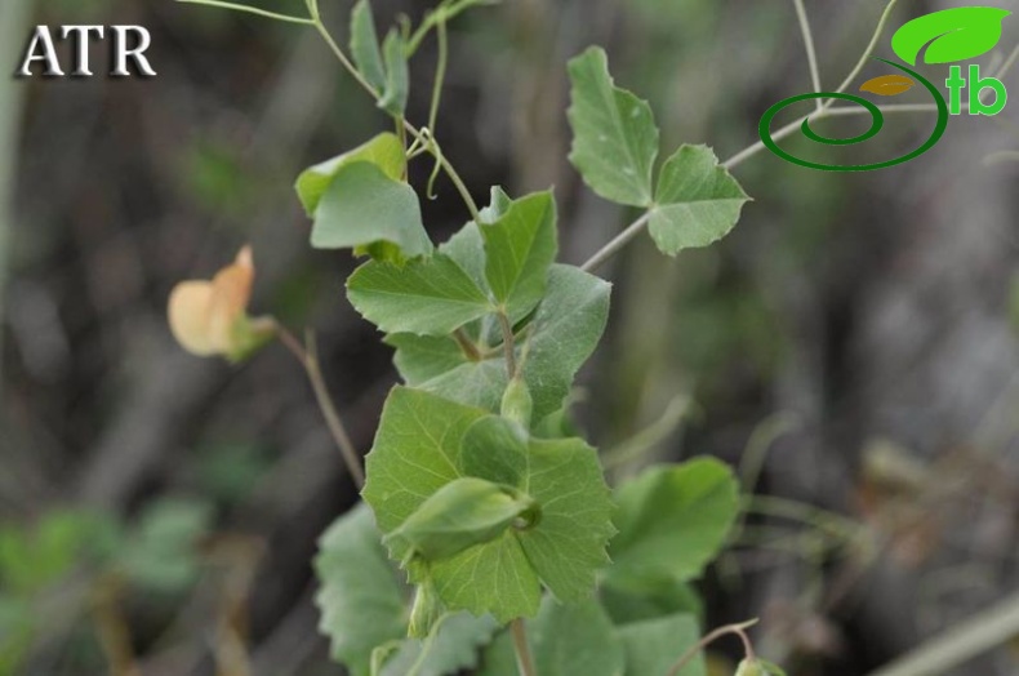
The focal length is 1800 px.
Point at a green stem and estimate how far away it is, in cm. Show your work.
Pixel: (324, 399)
Edge pixels: (277, 324), (363, 487)
Span in pixels = sqrt((363 - 277)^2 + (487 - 324)^2) = 184 px
Actual span ≈ 3.3 cm
Depth = focal length * actual span / span in pixels = 1800 * 3.3 / 184 = 32.3 cm
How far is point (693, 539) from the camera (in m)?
0.327
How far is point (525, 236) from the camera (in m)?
0.253
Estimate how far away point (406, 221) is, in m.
0.248
